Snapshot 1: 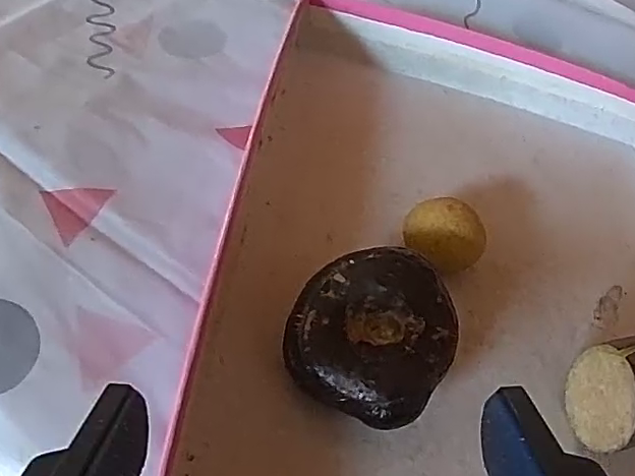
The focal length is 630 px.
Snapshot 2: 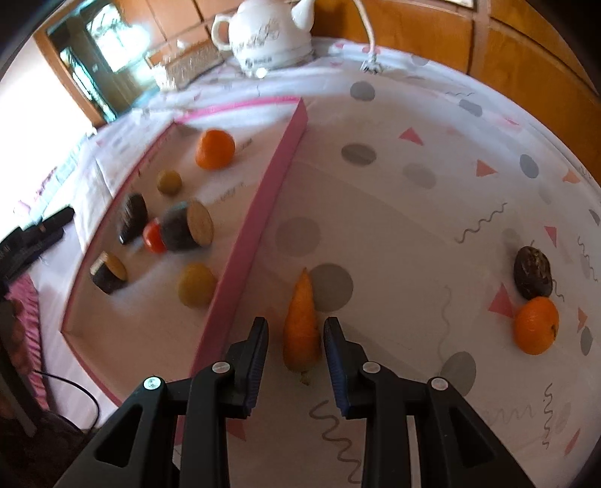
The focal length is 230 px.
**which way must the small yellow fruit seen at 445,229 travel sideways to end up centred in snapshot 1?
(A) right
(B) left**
(B) left

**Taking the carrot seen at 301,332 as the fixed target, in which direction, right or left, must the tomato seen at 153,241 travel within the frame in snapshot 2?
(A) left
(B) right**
(B) right

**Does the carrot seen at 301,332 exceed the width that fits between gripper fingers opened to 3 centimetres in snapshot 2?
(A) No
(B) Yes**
(A) No

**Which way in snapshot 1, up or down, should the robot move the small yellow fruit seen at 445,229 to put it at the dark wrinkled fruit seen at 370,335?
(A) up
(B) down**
(B) down

